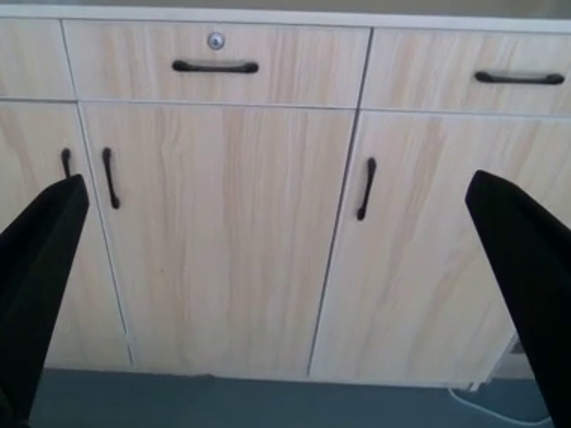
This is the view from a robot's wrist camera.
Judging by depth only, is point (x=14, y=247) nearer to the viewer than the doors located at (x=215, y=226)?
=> Yes
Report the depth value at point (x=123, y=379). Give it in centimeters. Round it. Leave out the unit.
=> 122
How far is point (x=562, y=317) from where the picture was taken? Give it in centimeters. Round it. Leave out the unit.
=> 9
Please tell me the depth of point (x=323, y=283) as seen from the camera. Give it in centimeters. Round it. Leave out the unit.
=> 101
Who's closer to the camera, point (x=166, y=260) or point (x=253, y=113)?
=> point (x=253, y=113)
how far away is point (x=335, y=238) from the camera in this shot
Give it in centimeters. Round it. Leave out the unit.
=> 93
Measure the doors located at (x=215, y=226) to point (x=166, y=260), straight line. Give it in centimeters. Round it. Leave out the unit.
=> 14
